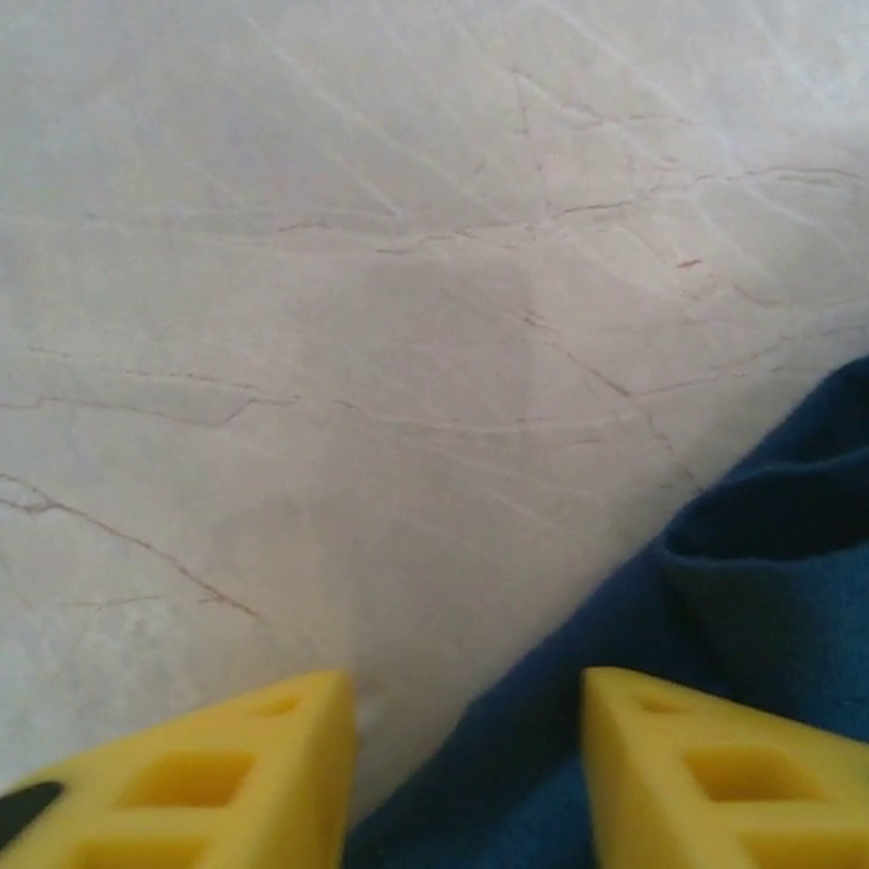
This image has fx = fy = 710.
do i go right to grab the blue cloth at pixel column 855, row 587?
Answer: yes
